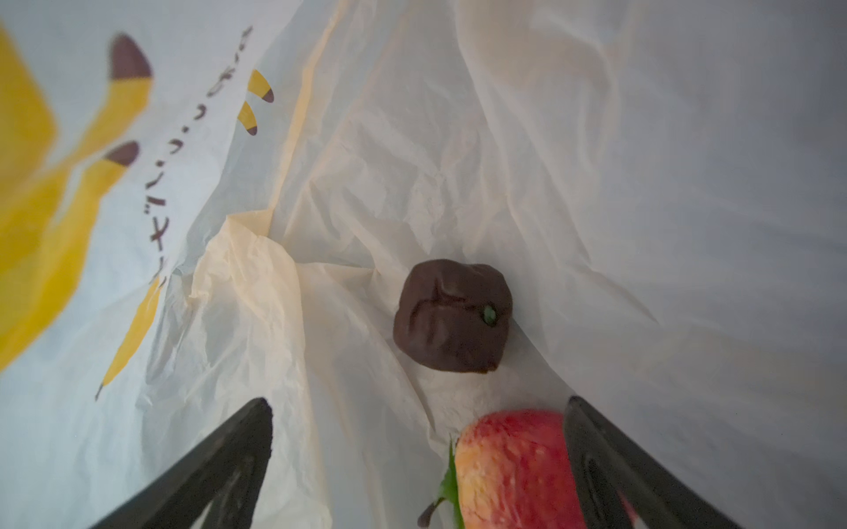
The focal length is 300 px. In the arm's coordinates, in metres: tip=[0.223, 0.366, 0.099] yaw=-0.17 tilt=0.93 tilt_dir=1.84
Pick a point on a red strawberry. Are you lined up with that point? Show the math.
Red strawberry: pixel (514, 472)
Where the gripper would land if lowered straight down: (495, 404)
Error right in the picture ~ 0.018 m
Error up in the picture ~ -0.019 m
Picture right, in the arm's axes = (cos(yaw), sin(yaw)) = (cos(-0.17), sin(-0.17)) = (0.986, -0.169)
Picture up, in the arm's axes = (-sin(yaw), cos(yaw)) = (0.169, 0.986)
Move = error right * picture right + error up * picture up = 0.018 * (0.986, -0.169) + (-0.019) * (0.169, 0.986) = (0.015, -0.022) m
New position = tip + move = (0.223, 0.366) + (0.015, -0.022) = (0.238, 0.344) m
Distance to move = sqrt(0.015**2 + (-0.022)**2) = 0.027 m
Lined up (within 0.02 m)? 0.027 >= 0.02, so no
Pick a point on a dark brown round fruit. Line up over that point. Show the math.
Dark brown round fruit: pixel (453, 316)
Where the gripper would land if lowered straight down: (495, 404)
Error right in the picture ~ -0.004 m
Error up in the picture ~ 0.039 m
Picture right, in the arm's axes = (cos(yaw), sin(yaw)) = (cos(-0.17), sin(-0.17)) = (0.986, -0.169)
Picture up, in the arm's axes = (-sin(yaw), cos(yaw)) = (0.169, 0.986)
Move = error right * picture right + error up * picture up = -0.004 * (0.986, -0.169) + 0.039 * (0.169, 0.986) = (0.003, 0.039) m
New position = tip + move = (0.223, 0.366) + (0.003, 0.039) = (0.226, 0.405) m
Distance to move = sqrt(0.003**2 + 0.039**2) = 0.039 m
Already lined up (within 0.02 m)? 0.039 >= 0.02, so no
